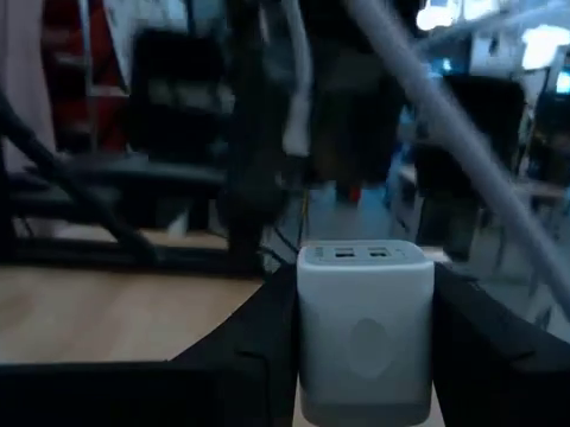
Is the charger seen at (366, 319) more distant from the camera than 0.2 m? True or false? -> false
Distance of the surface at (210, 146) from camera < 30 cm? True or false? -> true
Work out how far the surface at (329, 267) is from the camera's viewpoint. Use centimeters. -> 8.2 cm
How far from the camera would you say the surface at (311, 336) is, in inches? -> 3.2 in
